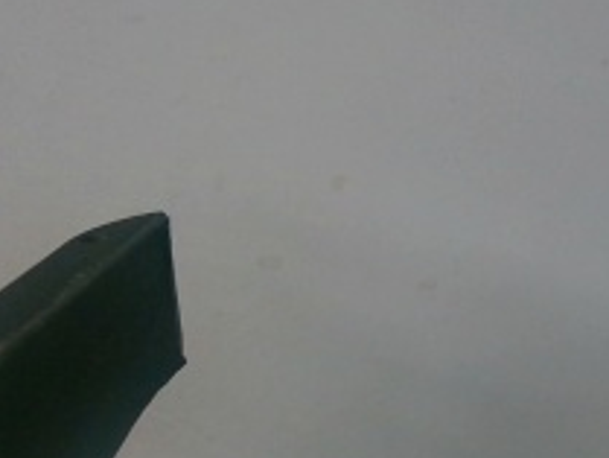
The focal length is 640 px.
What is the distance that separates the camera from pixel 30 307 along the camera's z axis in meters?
0.071

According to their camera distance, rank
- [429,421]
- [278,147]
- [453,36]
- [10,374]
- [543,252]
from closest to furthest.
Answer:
[10,374] → [429,421] → [543,252] → [278,147] → [453,36]

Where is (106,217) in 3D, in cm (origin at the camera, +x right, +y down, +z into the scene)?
(-7.4, -0.5, 26.3)

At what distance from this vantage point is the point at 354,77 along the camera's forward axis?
28.4 centimetres

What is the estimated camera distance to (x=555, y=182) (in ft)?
0.764

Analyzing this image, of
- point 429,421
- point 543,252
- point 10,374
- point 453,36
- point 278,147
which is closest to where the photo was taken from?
point 10,374

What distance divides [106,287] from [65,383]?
11mm

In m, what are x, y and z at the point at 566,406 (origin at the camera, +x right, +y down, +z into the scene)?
(0.080, 0.055, 0.186)

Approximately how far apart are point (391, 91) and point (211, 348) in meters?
0.132

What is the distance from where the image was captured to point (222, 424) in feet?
0.677

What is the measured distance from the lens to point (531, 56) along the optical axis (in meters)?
0.273

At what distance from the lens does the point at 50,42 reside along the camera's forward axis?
0.334 meters

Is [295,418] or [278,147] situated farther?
[278,147]

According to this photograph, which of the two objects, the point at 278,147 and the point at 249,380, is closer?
the point at 249,380

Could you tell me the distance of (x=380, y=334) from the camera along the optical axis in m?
0.212

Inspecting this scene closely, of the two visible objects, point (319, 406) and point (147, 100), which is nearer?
point (319, 406)

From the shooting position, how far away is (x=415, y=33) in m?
0.295

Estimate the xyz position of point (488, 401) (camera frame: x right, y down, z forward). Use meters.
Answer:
(0.057, 0.054, 0.193)

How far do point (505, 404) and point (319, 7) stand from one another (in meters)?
0.216

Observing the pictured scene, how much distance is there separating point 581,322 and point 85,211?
0.626ft

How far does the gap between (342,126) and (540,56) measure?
9.7cm

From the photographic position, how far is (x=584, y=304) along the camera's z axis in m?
0.203

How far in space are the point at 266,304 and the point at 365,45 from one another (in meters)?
0.138
